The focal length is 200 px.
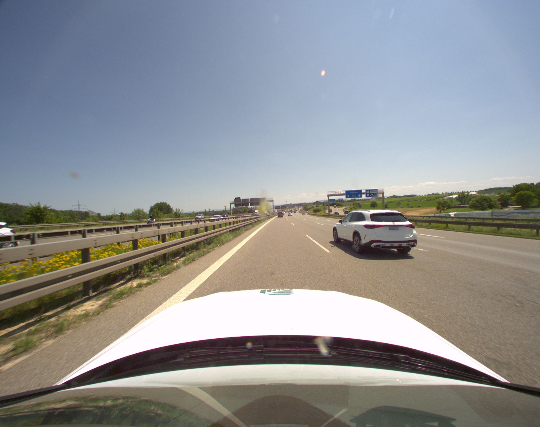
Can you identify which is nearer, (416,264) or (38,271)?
(38,271)

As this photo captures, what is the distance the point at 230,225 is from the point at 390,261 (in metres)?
11.6

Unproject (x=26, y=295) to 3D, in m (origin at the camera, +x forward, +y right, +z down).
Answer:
(2.66, -3.26, 1.09)

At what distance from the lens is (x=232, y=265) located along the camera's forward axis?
6.10 m

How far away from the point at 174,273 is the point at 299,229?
14508 millimetres

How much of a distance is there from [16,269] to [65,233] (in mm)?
2720

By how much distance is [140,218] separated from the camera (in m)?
48.2

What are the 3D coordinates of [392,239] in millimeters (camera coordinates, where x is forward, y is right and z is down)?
(5583, 3281, 737)

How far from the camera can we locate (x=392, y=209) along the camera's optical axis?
6.55 m

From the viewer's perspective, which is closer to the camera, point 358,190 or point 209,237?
point 209,237

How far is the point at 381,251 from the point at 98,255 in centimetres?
801

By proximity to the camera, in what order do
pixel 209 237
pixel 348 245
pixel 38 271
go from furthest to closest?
pixel 209 237
pixel 348 245
pixel 38 271

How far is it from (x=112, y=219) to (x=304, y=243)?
42628 millimetres

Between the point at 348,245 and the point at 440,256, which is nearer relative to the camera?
the point at 440,256

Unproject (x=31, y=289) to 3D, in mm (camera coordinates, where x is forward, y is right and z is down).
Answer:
(2771, -3320, 1039)

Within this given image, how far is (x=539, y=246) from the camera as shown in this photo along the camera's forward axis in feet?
27.9

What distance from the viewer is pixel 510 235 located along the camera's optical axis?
39.3 ft

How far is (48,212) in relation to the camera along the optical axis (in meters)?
28.4

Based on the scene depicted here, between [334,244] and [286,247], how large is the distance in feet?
8.14

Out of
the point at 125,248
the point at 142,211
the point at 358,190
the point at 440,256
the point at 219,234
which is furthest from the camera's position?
the point at 358,190

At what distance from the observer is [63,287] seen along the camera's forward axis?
3099mm

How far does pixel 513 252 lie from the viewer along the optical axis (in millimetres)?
7386

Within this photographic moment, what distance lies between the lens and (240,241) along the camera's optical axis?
11364 mm
